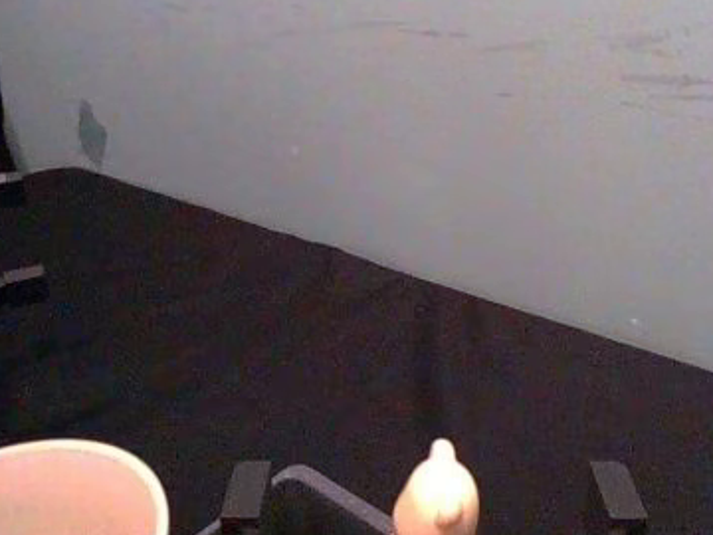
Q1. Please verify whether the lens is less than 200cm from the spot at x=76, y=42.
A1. yes

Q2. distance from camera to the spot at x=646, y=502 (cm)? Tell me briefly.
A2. 34.9cm, roughly.

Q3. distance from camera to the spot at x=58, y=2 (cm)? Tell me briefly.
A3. I'd say 78.0cm.

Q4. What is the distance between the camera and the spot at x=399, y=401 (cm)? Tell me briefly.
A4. I'd say 43.5cm.

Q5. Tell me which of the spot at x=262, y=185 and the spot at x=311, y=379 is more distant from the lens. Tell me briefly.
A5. That would be the spot at x=262, y=185.

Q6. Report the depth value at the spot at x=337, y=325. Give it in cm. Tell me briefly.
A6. About 51.3cm from the camera.

